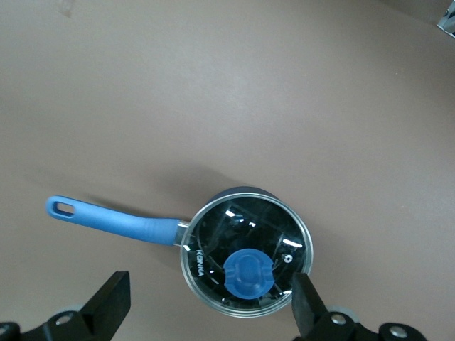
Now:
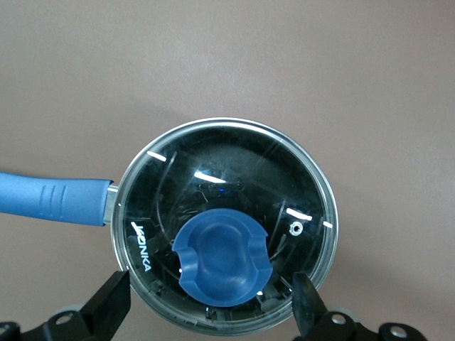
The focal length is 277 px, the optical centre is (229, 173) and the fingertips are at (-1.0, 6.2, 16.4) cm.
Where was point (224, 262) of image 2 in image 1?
[249, 275]
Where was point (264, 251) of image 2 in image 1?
[270, 271]
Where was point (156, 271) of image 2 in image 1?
[204, 276]
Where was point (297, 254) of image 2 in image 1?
[287, 272]
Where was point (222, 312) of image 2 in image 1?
[233, 303]
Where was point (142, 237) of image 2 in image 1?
[200, 256]
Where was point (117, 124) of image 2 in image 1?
[176, 175]
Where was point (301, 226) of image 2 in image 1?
[291, 257]
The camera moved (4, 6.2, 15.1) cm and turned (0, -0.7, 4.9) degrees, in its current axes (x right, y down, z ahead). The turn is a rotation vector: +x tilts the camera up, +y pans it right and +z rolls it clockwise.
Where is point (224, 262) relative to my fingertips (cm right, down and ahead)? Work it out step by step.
Same point in image 1: (249, 275)
Lens distortion: small
Corrected for the turn = (249, 275) rotated by (0, 0.7, -4.9) degrees = (261, 273)
Parallax in x = 261 - 224 = 37 px
Pixels from centre = 261 - 229 = 32 px
Depth = (focal length × move right - pixels from centre × move ahead) / parallax = (277 × 4 - 32 × 15.1) / 37 = (1108 - 483.2) / 37 = 624.8 / 37 = 16.9 cm
Right of the camera = (x - centre x) × depth / focal length = (224 - 229) × 16.9 / 277 = -0.3 cm
Down from the camera = (y - centre y) × depth / focal length = (262 - 173) × 16.9 / 277 = 5.4 cm
From the fingertips = (right, down, depth) - fingertips = (-0.3, 5.4, 16.9) - (-1.0, 6.2, 16.4) = (0.7, -0.8, 0.5) cm
Is that point where the fingertips would close? maybe
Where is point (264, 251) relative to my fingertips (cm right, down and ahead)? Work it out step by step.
Same point in image 1: (270, 271)
Lens distortion: small
Corrected for the turn = (270, 271) rotated by (0, 0.7, -4.9) degrees = (282, 267)
Parallax in x = 282 - 264 = 18 px
Pixels from centre = 282 - 229 = 53 px
Depth = (focal length × move right - pixels from centre × move ahead) / parallax = (277 × 4 - 53 × 15.1) / 18 = (1108 - 800.3) / 18 = 307.7 / 18 = 17.1 cm
Right of the camera = (x - centre x) × depth / focal length = (264 - 229) × 17.1 / 277 = 2.2 cm
Down from the camera = (y - centre y) × depth / focal length = (251 - 173) × 17.1 / 277 = 4.8 cm
From the fingertips = (right, down, depth) - fingertips = (2.2, 4.8, 17.1) - (-1.0, 6.2, 16.4) = (3.2, -1.4, 0.7) cm
Is that point where the fingertips would close? maybe
